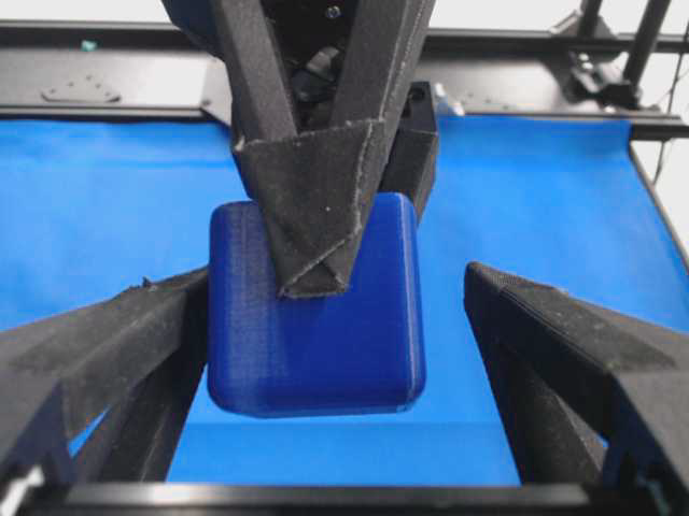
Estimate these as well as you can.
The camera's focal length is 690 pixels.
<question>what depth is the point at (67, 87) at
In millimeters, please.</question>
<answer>about 685 mm</answer>
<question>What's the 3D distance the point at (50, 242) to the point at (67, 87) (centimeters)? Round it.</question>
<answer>about 22 cm</answer>
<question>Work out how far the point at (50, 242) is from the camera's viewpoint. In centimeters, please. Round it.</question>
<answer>about 54 cm</answer>
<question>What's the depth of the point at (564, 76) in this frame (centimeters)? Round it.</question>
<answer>about 74 cm</answer>
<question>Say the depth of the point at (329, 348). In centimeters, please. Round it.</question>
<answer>about 12 cm</answer>
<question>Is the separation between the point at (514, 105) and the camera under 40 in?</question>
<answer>yes</answer>
